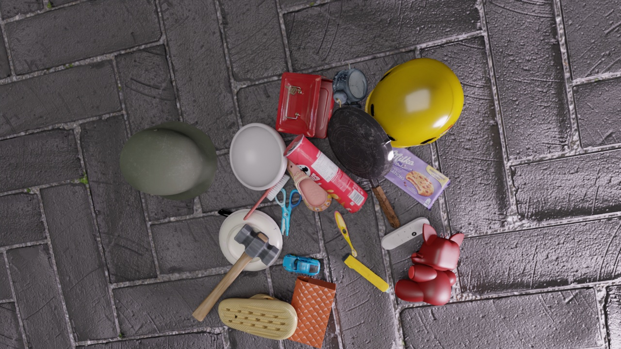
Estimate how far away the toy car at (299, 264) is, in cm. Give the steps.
Edges: (283, 262), (320, 268)
Physical size across the line of sight ≈ 10.4 cm
Size in pixels = √((320 - 283)² + (268 - 262)²) = 37 px
Focal length ≈ 450 px
Depth = focal length × physical size / size in pixels = 450 × 10.4 / 37 = 126.5 cm
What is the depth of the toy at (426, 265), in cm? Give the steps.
Edges: (430, 224), (409, 301)
Physical size across the line of sight ≈ 19.9 cm
Size in pixels = √((430 - 409)² + (301 - 224)²) = 80 px
Depth = focal length × physical size / size in pixels = 450 × 19.9 / 80 = 111.9 cm
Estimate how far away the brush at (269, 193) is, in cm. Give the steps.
Edges: (243, 217), (289, 176)
Physical size across the line of sight ≈ 16.6 cm
Size in pixels = √((289 - 243)² + (217 - 176)²) = 62 px
Depth = focal length × physical size / size in pixels = 450 × 16.6 / 62 = 120.5 cm
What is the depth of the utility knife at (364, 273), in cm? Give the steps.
Edges: (344, 256), (387, 290)
Physical size across the line of sight ≈ 14.9 cm
Size in pixels = √((387 - 344)² + (290 - 256)²) = 55 px
Depth = focal length × physical size / size in pixels = 450 × 14.9 / 55 = 121.9 cm
